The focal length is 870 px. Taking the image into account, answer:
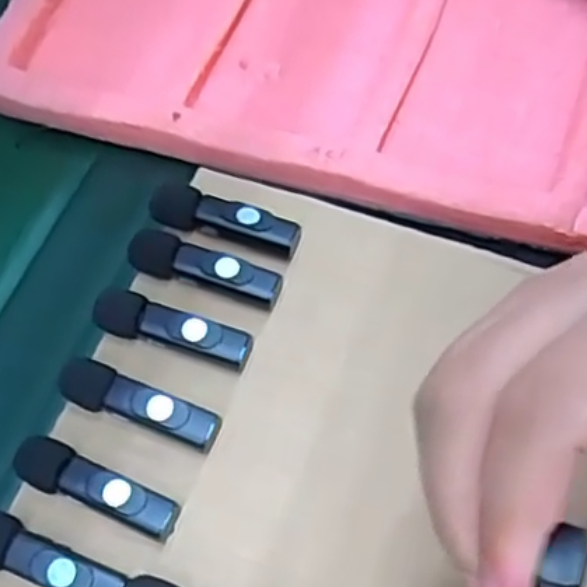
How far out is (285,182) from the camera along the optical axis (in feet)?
1.358

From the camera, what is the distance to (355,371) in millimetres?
351

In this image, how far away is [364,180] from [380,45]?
0.292 ft

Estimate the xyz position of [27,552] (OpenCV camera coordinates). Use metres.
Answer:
(-0.096, 0.094, 0.311)

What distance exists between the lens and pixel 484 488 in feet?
0.587

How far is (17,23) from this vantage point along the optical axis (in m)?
0.455

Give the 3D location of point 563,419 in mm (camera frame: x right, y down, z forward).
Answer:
(52, 24, 167)

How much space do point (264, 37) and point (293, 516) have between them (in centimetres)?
24.7

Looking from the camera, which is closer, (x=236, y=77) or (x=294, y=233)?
(x=294, y=233)

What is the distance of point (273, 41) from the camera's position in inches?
17.63

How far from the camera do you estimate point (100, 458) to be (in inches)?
13.45

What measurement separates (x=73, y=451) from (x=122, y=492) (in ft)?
0.091

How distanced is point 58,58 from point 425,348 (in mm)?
236

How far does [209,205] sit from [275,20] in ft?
0.427

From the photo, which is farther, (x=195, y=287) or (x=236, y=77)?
(x=236, y=77)

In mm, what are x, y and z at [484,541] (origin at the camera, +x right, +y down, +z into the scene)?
(40, 52, 178)

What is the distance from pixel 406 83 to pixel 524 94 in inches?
2.22

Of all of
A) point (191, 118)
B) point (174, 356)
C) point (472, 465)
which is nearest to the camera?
point (472, 465)

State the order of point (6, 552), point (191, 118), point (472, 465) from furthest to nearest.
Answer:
point (191, 118) → point (6, 552) → point (472, 465)

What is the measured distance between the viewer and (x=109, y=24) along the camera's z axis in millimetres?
459

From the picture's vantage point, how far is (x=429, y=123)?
416mm

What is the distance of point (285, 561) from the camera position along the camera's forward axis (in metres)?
0.319

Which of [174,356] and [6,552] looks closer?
[6,552]
